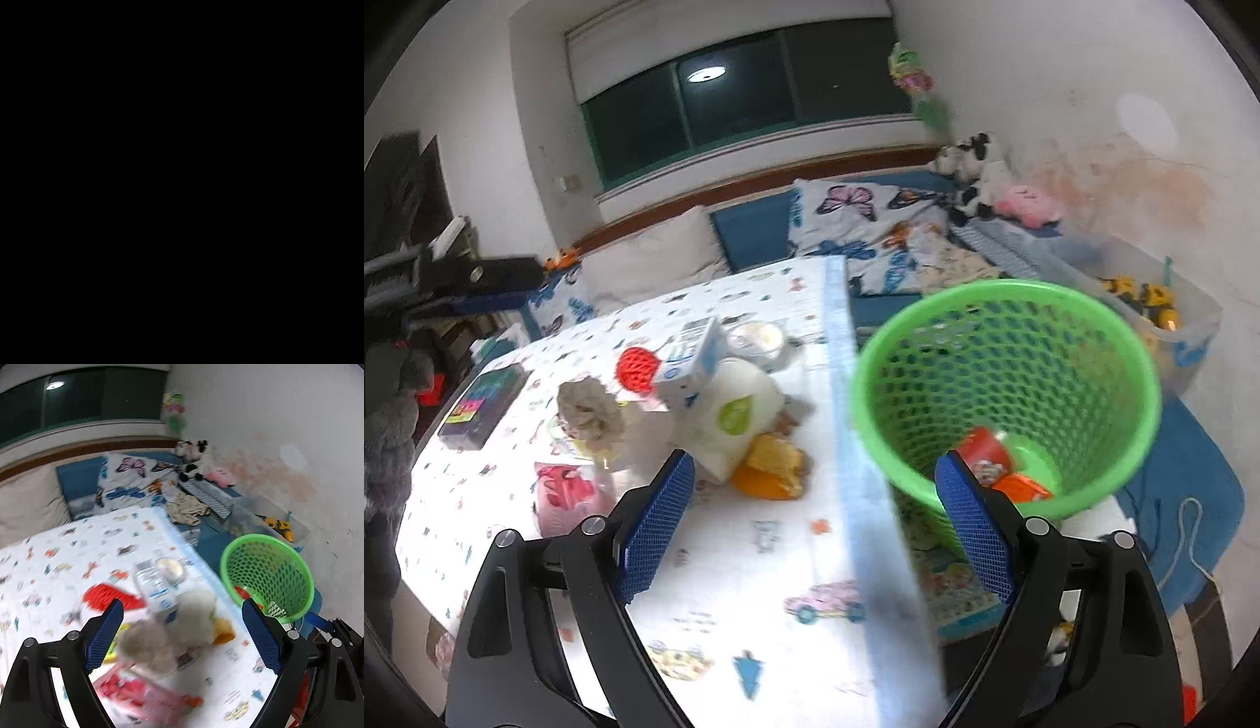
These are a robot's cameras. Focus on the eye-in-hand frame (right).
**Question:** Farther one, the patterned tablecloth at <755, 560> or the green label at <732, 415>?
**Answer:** the green label

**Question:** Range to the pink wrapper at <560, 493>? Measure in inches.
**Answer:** around 8.7 inches

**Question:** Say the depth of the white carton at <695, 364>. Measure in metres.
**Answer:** around 0.289 metres

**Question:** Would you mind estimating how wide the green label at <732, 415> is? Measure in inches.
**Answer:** around 1.0 inches

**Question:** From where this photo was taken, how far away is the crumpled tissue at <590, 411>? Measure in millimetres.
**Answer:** around 231 millimetres

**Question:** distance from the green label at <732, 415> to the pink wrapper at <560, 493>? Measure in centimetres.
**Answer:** around 17.8 centimetres

